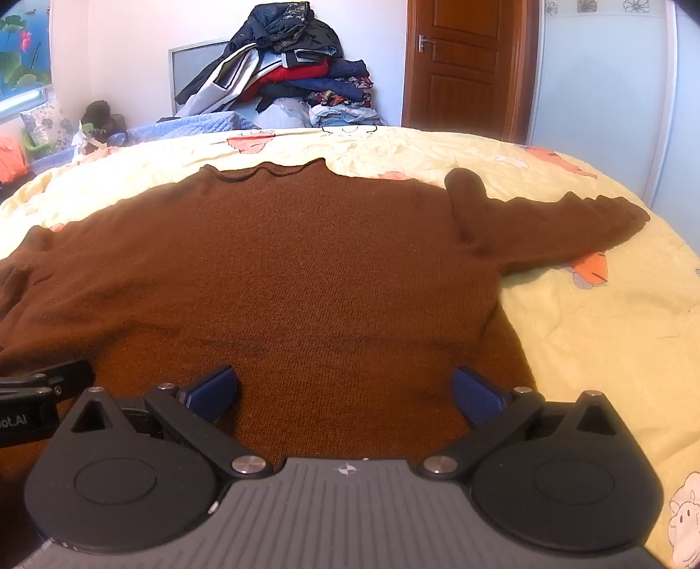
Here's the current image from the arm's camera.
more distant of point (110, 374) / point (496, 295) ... point (496, 295)
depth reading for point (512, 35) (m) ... 1.635
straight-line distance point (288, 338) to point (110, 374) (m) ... 0.101
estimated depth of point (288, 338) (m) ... 0.160
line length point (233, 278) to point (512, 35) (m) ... 2.749
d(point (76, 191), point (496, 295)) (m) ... 0.591
